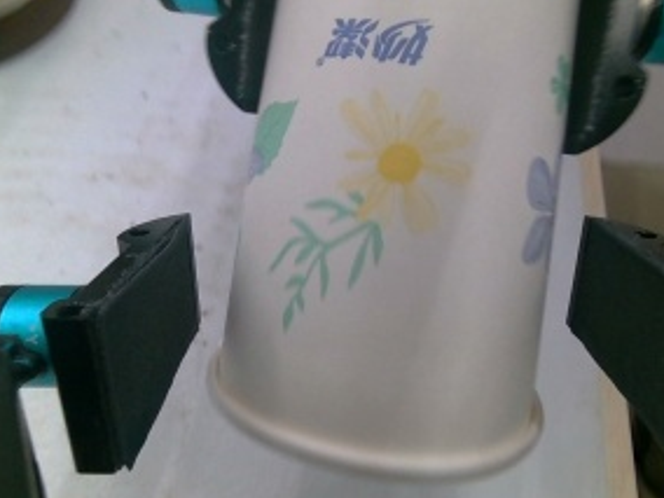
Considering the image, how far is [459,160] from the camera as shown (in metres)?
0.068

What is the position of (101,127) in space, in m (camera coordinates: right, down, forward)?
(-0.104, -0.055, 0.229)

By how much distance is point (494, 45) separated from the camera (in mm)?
78

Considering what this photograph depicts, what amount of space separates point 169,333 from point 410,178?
0.052m

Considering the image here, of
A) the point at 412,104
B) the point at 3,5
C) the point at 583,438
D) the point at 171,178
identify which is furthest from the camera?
the point at 3,5

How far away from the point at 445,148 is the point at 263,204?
34 millimetres

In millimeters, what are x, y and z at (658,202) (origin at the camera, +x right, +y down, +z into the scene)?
(197, -28, 302)

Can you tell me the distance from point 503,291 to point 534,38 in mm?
41

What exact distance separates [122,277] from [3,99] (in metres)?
0.214

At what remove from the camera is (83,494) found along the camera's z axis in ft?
0.544

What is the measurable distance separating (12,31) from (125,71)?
57 millimetres

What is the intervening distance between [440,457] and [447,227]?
0.039 m

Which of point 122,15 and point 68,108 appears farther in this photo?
point 122,15

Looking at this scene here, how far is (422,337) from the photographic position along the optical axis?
0.269 ft

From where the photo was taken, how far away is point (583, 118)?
88mm

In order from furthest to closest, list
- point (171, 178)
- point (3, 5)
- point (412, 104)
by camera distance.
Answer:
point (3, 5) > point (171, 178) > point (412, 104)

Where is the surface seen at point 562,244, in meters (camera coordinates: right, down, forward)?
(0.092, -0.002, 0.201)

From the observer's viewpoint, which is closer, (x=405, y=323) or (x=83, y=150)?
(x=405, y=323)

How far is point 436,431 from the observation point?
0.271 feet

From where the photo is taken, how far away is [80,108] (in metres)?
0.234

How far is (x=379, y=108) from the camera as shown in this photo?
0.069 m

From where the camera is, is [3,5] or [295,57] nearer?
[295,57]

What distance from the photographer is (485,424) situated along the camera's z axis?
0.279ft
